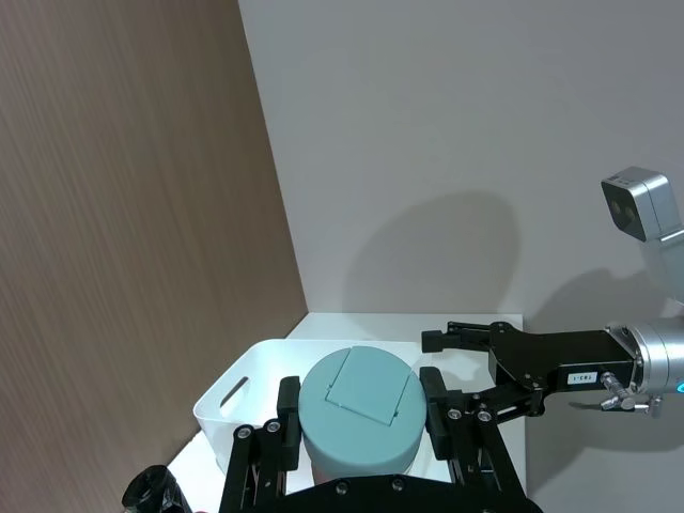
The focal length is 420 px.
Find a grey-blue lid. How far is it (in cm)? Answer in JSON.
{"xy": [358, 410], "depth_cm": 16.4}
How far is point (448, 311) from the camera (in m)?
0.90
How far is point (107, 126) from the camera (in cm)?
55.7
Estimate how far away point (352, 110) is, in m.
0.81
